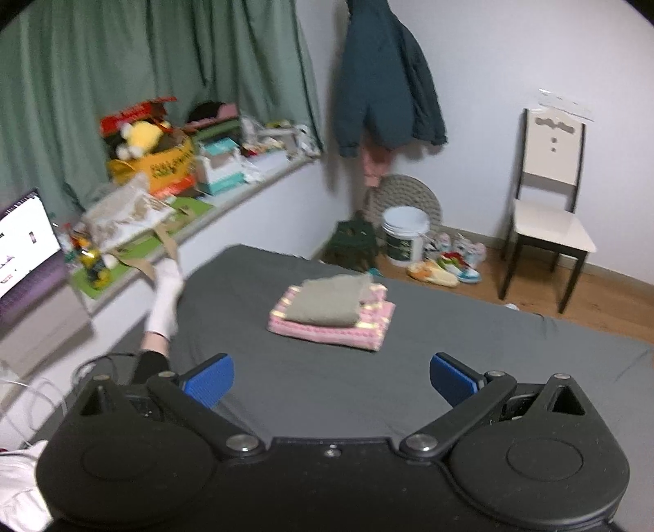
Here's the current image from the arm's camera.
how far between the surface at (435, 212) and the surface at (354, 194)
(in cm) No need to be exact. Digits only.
52

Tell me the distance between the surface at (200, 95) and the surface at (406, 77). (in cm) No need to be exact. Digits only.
108

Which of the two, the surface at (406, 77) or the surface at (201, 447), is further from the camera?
surface at (406, 77)

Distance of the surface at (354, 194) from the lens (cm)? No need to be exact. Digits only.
186

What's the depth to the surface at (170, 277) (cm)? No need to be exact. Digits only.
79

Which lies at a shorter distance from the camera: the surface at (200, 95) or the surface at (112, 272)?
surface at (112, 272)

